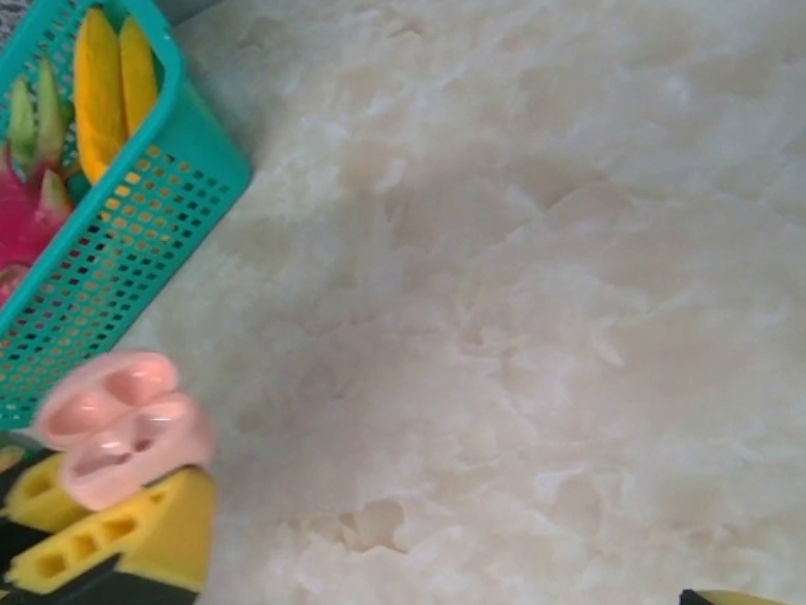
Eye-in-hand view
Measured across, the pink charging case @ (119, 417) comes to 0.043 m.
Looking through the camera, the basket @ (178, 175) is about 0.424 m away.
